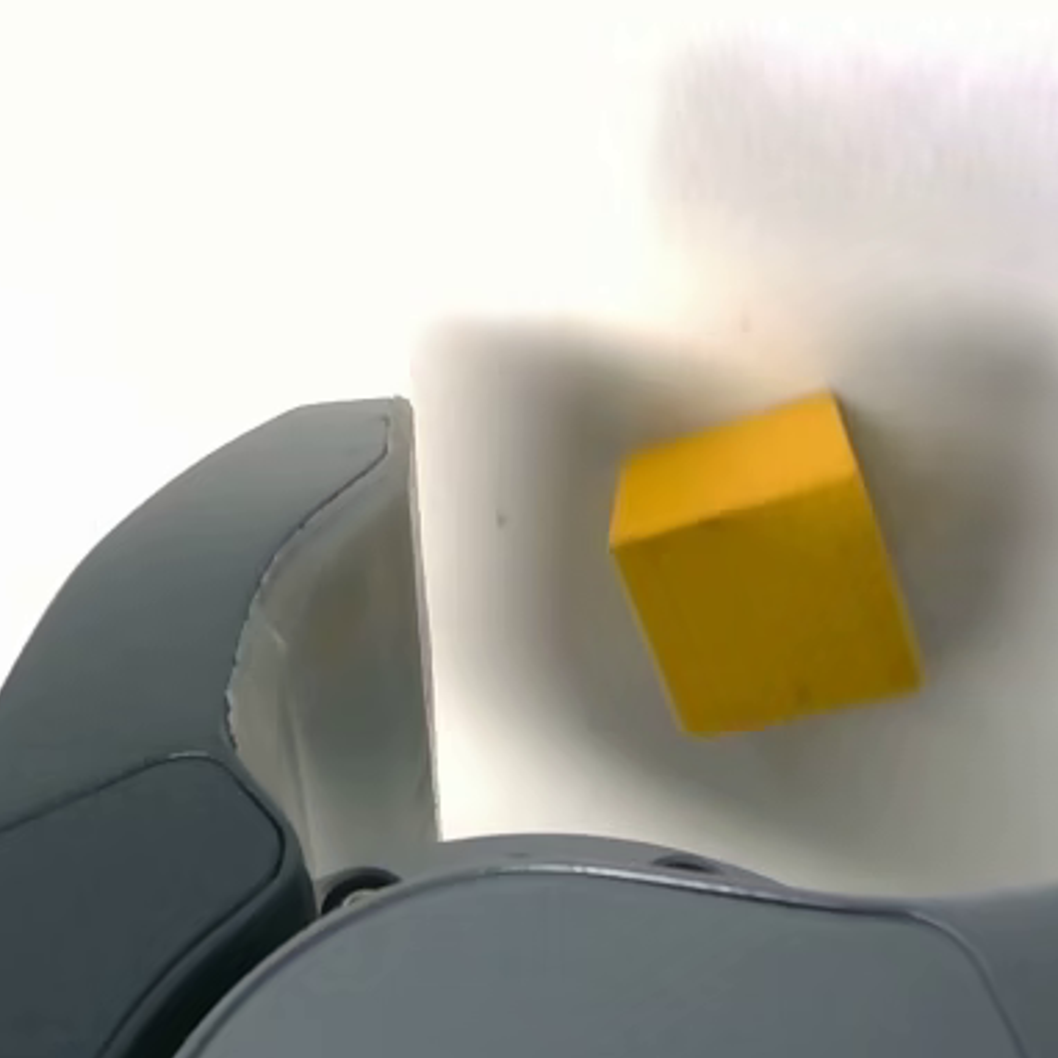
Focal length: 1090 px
> Can you tell how far the yellow cube at (x=760, y=563) is from the camera (m)? Roughly is fine. Leave out the unit.
0.18
> Give your best guess for how wide the yellow cube at (x=760, y=563) is. Report lengths in m. Roughly is fine. Leave out the unit.
0.04
